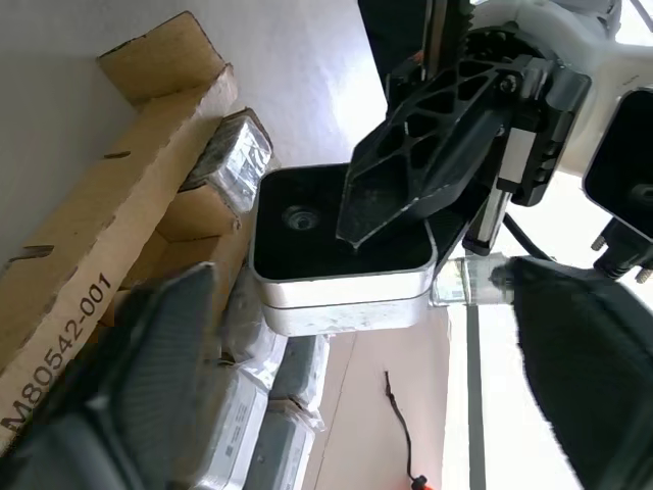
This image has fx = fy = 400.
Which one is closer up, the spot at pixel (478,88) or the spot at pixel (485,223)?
the spot at pixel (478,88)
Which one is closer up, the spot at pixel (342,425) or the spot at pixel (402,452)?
the spot at pixel (342,425)
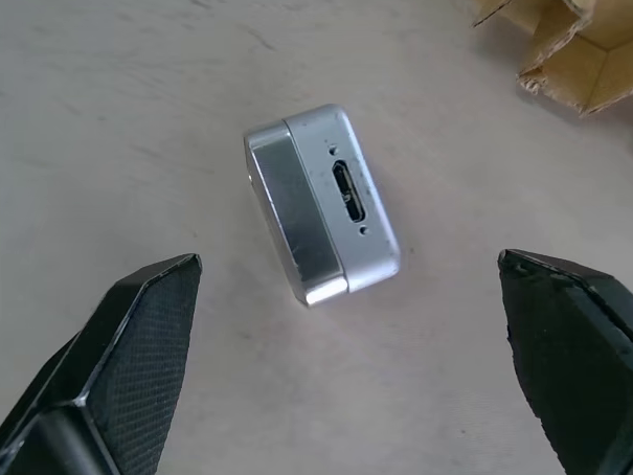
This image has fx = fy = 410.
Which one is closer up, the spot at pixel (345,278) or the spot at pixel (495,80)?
the spot at pixel (345,278)
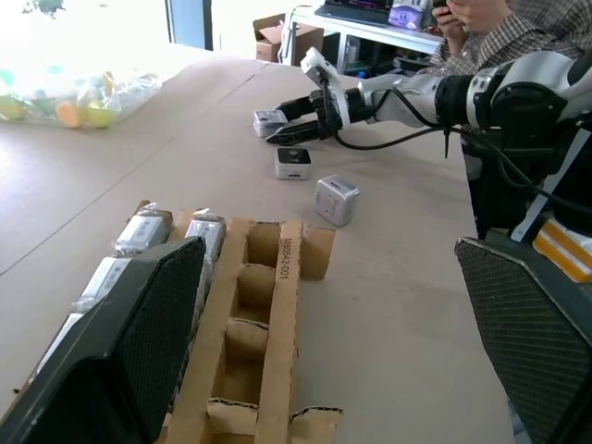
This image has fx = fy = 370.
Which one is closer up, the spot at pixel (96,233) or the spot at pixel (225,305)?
the spot at pixel (225,305)
